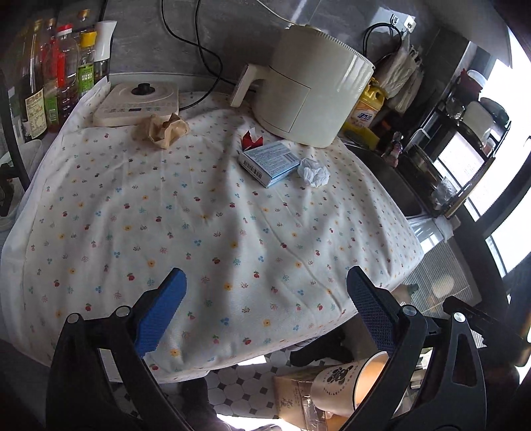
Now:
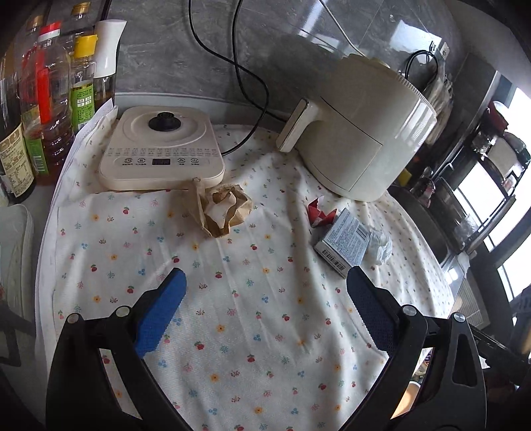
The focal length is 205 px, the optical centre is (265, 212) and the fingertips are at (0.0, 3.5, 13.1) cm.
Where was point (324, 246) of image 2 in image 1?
[244, 157]
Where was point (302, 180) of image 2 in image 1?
[245, 124]
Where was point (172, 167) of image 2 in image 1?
[141, 112]
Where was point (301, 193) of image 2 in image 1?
[240, 130]
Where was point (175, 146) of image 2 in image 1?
[147, 102]
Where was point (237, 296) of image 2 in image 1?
[164, 181]
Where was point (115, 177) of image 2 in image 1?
[103, 118]
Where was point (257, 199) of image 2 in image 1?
[200, 132]
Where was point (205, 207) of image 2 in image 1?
[158, 132]
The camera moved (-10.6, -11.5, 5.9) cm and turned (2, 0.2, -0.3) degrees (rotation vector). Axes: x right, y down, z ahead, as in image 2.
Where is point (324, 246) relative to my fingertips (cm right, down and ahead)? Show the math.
Match in image 1: (244, 157)
Lens distortion: small
Without the rotation = (244, 157) rotated by (-2, -0.2, 0.3) degrees = (244, 164)
Shift in y = 164 - 246 = -82 px
Pixels from centre = 164 - 212 = -48 px
Depth = (focal length × move down - pixels from centre × move ahead) / shift = (205 × (-11.5) - (-48) × 5.9) / (-82) = (-2357.5 - (-283.2)) / (-82) = -2074.3 / (-82) = 25.3 cm
Right of the camera ≈ 7.7 cm
Down from the camera ≈ 4.4 cm
Offset = (right, down, depth) - fingertips = (7.7, 4.4, 25.3) - (0.0, 3.5, 13.1) = (7.7, 0.9, 12.2) cm
If I closed now, would that point be between the fingertips? no
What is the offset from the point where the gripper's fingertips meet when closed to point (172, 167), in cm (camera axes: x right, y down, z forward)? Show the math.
Match in image 1: (141, 112)
Lens distortion: too large to triangulate
Depth ≈ 23.1 cm
Right of the camera ≈ -11.4 cm
Down from the camera ≈ -5.6 cm
Offset = (right, down, depth) - fingertips = (-11.4, -5.6, 23.1) - (0.0, 3.5, 13.1) = (-11.4, -9.1, 10.0) cm
If I closed now, would that point be between the fingertips? no
